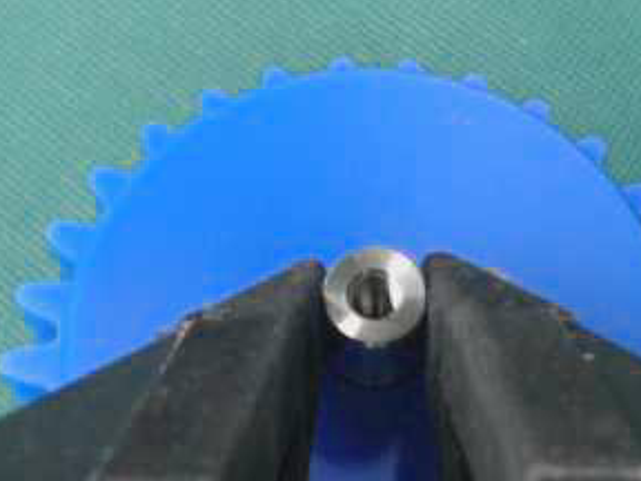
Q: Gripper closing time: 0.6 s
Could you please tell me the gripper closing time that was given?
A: 0.6 s
Q: Would pixel (65, 132) be more than 0.089 m from the camera in this shot? Reply YES or NO.
A: YES.
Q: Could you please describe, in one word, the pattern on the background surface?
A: Lined
Q: depth of the silvery shaft @ (375, 295)
Reply in plain English.
A: The depth is 0.16 m.
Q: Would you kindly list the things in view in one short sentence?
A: A toothed wheel, a small hollow metal cylinder and two dark gripper fingers are in view above a textured surface.
Q: How much more distant than pixel (383, 453) is pixel (579, 105)? Reply in plain English.
A: About 0.05 m further away.
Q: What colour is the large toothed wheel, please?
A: Bright blue
